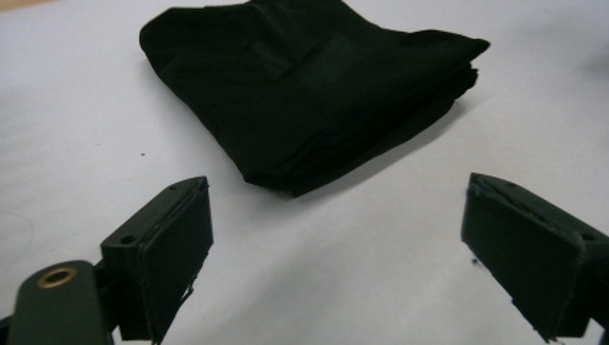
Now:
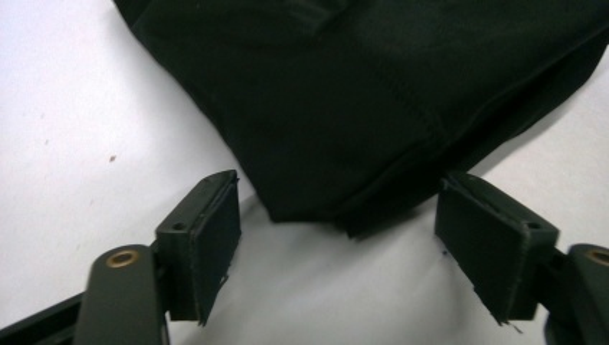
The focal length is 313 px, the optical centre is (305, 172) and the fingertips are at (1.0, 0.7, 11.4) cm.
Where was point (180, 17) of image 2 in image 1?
[194, 66]
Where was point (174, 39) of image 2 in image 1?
[189, 79]
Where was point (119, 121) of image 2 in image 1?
[148, 132]
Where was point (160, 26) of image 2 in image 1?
[179, 72]
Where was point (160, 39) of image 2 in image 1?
[179, 79]
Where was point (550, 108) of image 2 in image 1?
[429, 124]
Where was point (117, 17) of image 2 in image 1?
[147, 66]
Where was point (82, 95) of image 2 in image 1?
[122, 116]
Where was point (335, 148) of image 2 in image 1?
[279, 136]
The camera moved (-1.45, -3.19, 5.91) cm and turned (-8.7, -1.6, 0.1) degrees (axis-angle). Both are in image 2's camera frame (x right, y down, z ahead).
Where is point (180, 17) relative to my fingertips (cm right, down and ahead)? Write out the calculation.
Match in image 1: (194, 66)
Lens distortion: small
With the camera's turn undone = (194, 66) rotated by (8.7, 1.6, -0.1) degrees = (197, 11)
Parallax in x = 197 - 180 = 17 px
Pixels from centre = 197 - 305 = -108 px
Depth = (focal length * move right - pixels from centre * move ahead) / parallax = (313 * (-1.45) - (-108) * 5.91) / 17 = (-453.85 - (-638.28)) / 17 = 184.43 / 17 = 10.8 cm
Right of the camera = (x - centre x) * depth / focal length = (180 - 305) * 10.8 / 313 = -4.3 cm
Down from the camera = (y - centre y) * depth / focal length = (17 - 172) * 10.8 / 313 = -5.3 cm
From the fingertips = (right, down, depth) - fingertips = (-4.3, -5.3, 10.8) - (1.0, 0.7, 11.4) = (-5.3, -6.0, -0.6) cm
Between the fingers? no
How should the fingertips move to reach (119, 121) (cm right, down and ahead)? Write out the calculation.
Match in image 1: (148, 132)
Lens distortion: small
With the camera's turn undone = (148, 132) rotated by (8.7, 1.6, -0.1) degrees = (154, 84)
Parallax in y = 84 - 121 = -37 px
Pixels from centre = 84 - 172 = -88 px
Depth = (focal length * move down - pixels from centre * move ahead) / parallax = (313 * (-3.19) - (-88) * 5.91) / (-37) = (-998.47 - (-520.08)) / (-37) = -478.39 / (-37) = 12.9 cm
Right of the camera = (x - centre x) * depth / focal length = (119 - 305) * 12.9 / 313 = -7.7 cm
Down from the camera = (y - centre y) * depth / focal length = (121 - 172) * 12.9 / 313 = -2.1 cm
From the fingertips = (right, down, depth) - fingertips = (-7.7, -2.1, 12.9) - (1.0, 0.7, 11.4) = (-8.7, -2.8, 1.5) cm
Between the fingers? no
